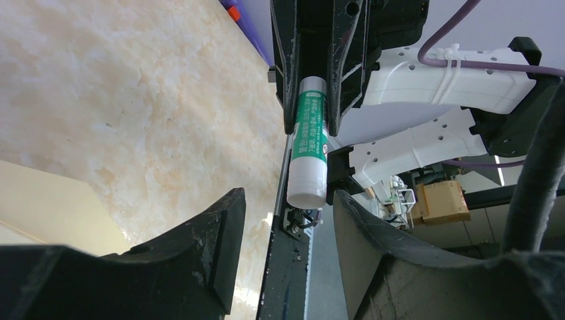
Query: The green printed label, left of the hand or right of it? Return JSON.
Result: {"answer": "right"}
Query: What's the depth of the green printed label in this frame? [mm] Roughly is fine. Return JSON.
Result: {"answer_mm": 156}
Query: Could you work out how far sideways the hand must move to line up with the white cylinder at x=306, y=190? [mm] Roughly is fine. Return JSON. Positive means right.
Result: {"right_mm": 9}
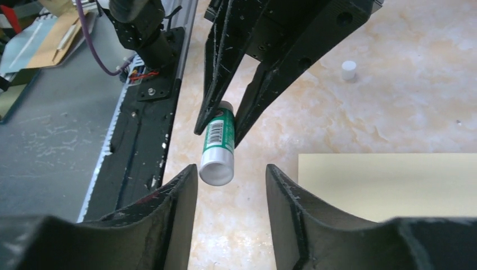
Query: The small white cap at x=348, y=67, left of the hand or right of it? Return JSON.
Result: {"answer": "right"}
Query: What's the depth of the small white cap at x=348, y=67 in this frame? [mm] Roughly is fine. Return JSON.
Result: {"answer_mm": 353}
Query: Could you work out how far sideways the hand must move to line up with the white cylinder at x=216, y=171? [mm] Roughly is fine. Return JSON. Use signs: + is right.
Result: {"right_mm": -8}
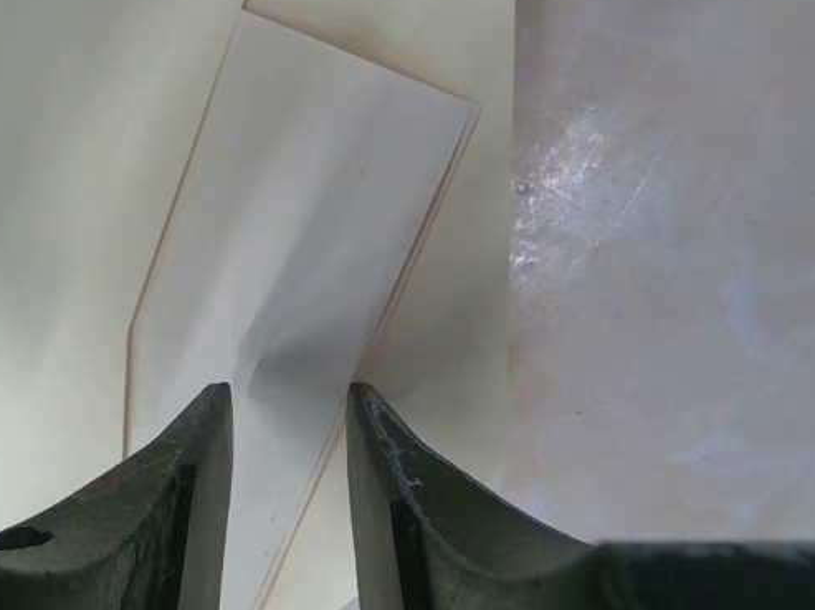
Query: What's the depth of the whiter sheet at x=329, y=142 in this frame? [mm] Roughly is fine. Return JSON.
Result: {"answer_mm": 137}
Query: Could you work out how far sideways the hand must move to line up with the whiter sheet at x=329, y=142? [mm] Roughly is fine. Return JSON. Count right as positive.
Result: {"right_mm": 8}
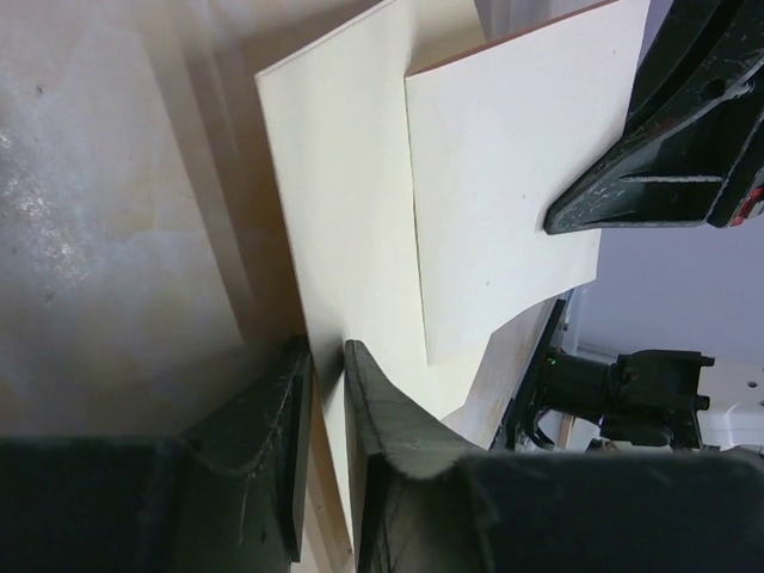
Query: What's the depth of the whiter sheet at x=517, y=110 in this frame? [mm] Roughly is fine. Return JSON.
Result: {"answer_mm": 192}
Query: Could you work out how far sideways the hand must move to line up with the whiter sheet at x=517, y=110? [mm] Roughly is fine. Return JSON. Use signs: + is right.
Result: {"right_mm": 72}
